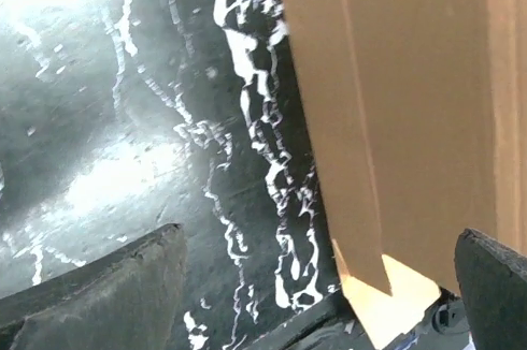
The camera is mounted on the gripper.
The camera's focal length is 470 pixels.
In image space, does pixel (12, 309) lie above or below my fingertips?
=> In the photo, pixel (12, 309) is below the fingertips.
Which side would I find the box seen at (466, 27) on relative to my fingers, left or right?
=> Right, no doubt.
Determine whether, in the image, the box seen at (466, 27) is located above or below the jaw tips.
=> In the image, the box seen at (466, 27) is above the jaw tips.
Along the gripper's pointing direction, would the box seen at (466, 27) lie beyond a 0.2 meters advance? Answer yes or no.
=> no
